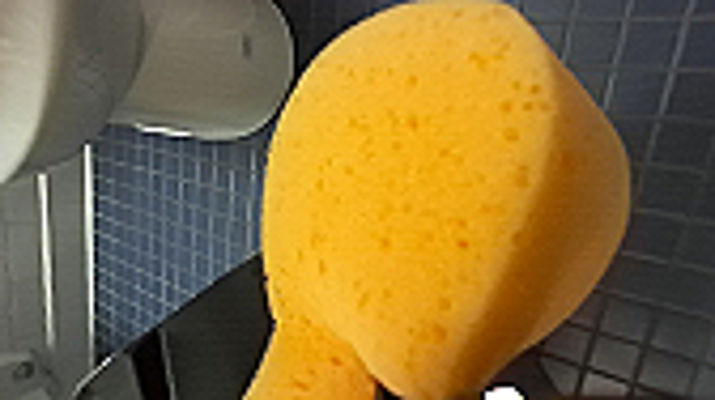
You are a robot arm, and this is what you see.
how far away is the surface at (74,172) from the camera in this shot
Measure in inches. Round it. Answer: 39 inches, roughly.
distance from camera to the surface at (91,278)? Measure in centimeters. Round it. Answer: The surface at (91,278) sits about 108 centimeters away.
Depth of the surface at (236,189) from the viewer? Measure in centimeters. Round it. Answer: That's 72 centimeters.
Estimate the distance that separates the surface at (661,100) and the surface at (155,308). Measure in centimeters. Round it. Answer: That's roughly 105 centimeters.
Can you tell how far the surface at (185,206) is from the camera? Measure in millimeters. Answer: It's roughly 808 millimeters from the lens.
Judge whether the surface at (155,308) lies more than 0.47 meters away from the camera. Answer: Yes.
